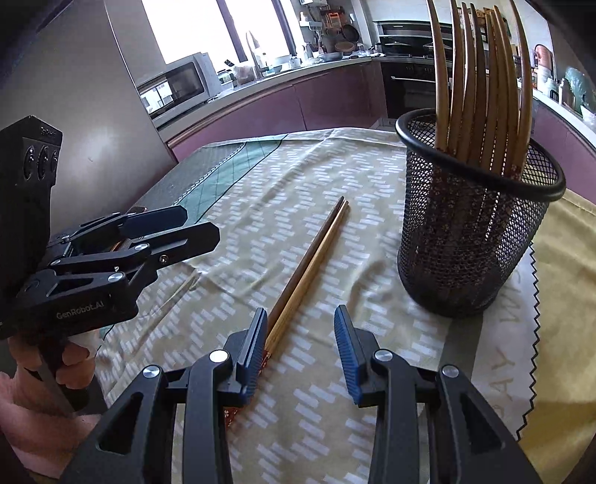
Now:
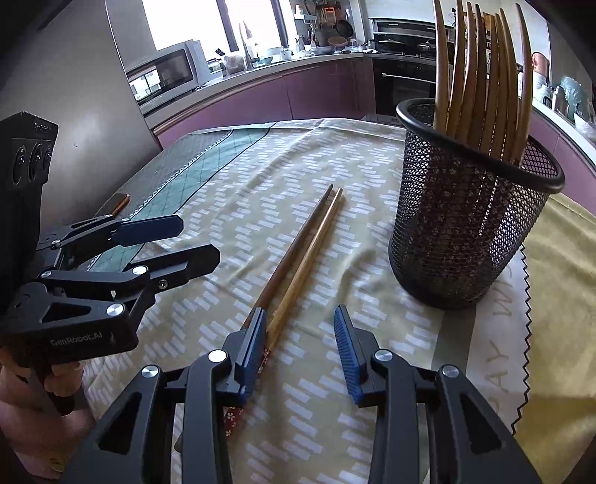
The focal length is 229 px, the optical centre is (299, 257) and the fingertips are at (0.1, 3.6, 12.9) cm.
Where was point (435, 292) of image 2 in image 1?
[442, 300]
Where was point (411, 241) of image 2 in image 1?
[417, 251]
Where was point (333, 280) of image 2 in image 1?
[343, 291]
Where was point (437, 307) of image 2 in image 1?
[445, 315]
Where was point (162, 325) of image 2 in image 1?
[181, 335]
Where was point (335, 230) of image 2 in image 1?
[344, 242]
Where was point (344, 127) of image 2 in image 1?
[353, 137]
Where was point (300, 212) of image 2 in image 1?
[312, 225]
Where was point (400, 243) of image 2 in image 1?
[407, 254]
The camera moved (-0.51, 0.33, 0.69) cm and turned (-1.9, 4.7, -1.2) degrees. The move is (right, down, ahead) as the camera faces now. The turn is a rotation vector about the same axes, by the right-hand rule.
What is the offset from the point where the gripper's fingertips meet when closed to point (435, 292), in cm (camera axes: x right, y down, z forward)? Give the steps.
Match in image 1: (442, 300)
Lens distortion: too large to triangulate
Estimated depth ≈ 11.4 cm
Right of the camera ≈ 7.8 cm
Down from the camera ≈ 2.0 cm
Offset = (right, down, depth) − fingertips = (7.8, 2.0, 11.4) − (0.1, 3.6, 12.9) = (7.7, -1.6, -1.5) cm
Would the fingertips close on that exact spot? no
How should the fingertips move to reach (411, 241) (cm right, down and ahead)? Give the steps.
Match in image 1: (417, 251)
Lens distortion: too large to triangulate
Estimated depth ≈ 11.2 cm
Right of the camera ≈ 6.0 cm
Down from the camera ≈ -0.9 cm
Offset = (right, down, depth) − fingertips = (6.0, -0.9, 11.2) − (0.1, 3.6, 12.9) = (5.9, -4.5, -1.7) cm
Would the fingertips close on that exact spot? no
